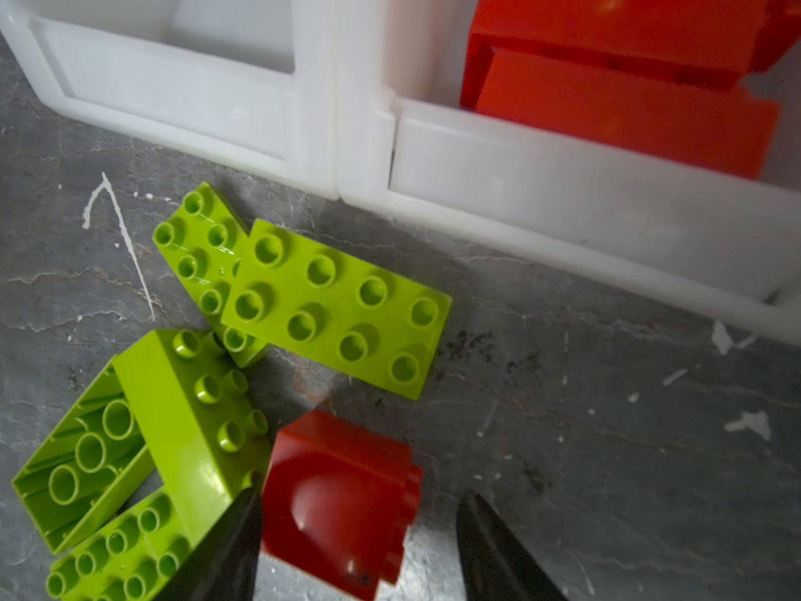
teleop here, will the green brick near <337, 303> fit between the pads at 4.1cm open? Yes.
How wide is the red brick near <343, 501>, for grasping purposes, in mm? Around 41mm.
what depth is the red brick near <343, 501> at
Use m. Around 0.093m.
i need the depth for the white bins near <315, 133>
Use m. Around 0.090m.
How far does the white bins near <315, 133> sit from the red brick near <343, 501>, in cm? Around 9.1cm.
